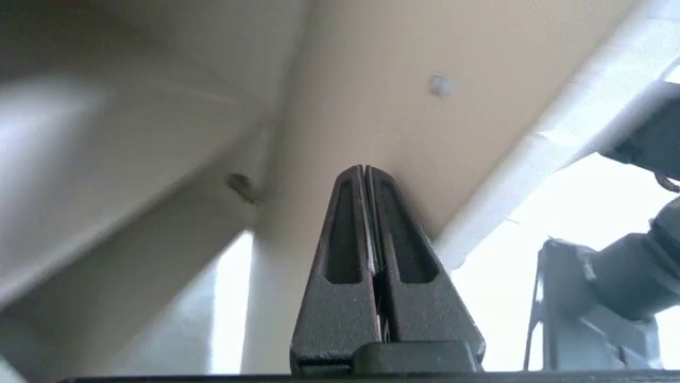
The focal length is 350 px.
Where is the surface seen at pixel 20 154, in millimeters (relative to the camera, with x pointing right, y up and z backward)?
(-311, 40, -333)

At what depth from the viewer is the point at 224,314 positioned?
70.7 cm

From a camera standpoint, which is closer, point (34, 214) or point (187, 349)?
point (34, 214)

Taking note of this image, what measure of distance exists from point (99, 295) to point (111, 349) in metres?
0.084

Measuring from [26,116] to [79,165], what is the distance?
84 millimetres

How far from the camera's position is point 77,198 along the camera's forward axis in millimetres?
332

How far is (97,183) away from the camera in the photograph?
348 millimetres

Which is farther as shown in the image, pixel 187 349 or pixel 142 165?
pixel 187 349

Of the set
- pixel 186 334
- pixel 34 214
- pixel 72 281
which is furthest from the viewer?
pixel 186 334

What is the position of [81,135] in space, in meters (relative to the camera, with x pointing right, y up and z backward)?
(-0.282, 0.065, -0.373)

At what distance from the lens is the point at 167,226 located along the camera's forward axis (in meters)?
0.613

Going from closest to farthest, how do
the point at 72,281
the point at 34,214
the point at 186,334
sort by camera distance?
the point at 34,214
the point at 72,281
the point at 186,334

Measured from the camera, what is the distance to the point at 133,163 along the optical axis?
0.376 meters

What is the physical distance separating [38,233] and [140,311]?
27.8 centimetres

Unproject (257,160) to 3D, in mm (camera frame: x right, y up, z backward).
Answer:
(-131, 56, -551)

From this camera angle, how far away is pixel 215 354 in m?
0.667

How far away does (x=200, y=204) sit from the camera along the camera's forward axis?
0.657 metres

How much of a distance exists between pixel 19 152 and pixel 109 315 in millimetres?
287

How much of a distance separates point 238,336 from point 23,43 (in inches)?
22.76

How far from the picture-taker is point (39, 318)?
1.566ft

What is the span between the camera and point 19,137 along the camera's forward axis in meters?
0.344

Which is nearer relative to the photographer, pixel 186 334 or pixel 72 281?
pixel 72 281

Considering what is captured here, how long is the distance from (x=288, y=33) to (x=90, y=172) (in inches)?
10.42
